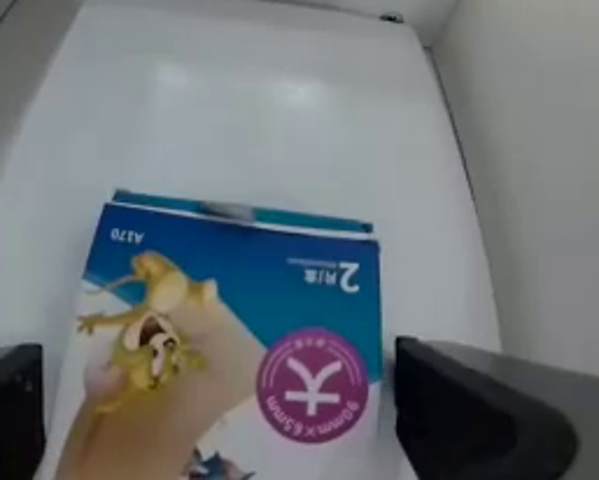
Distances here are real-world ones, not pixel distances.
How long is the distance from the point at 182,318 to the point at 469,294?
109mm

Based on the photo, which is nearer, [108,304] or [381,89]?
[108,304]

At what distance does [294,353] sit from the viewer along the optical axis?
0.097m

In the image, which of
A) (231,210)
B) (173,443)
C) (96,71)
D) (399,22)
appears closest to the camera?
(173,443)

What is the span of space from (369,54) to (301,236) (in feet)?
0.396

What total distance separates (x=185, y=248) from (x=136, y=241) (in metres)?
0.015

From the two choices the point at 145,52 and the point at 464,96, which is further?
the point at 464,96

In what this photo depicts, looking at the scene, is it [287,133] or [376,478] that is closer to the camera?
[376,478]

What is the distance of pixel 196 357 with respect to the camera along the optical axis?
0.090m

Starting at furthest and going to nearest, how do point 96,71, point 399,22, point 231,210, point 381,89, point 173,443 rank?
point 399,22, point 381,89, point 96,71, point 231,210, point 173,443

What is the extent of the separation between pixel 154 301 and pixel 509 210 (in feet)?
0.482

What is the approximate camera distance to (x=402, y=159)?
15.3cm

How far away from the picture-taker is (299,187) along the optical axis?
135 mm

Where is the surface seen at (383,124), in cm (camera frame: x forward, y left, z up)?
(15.7, -4.0, 5.1)

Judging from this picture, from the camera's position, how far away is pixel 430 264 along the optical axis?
140 mm

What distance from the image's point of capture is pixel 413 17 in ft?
0.611

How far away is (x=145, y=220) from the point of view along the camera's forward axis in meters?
0.097

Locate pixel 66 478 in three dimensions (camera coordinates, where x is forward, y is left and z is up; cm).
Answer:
(7.5, 5.8, -6.8)

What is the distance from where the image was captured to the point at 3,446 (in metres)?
0.068

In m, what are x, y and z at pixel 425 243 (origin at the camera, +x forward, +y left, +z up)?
(0.142, -0.050, -0.002)

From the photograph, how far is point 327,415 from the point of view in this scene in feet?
0.310

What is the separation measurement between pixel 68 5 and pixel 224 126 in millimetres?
144

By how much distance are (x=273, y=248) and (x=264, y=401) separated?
43 mm
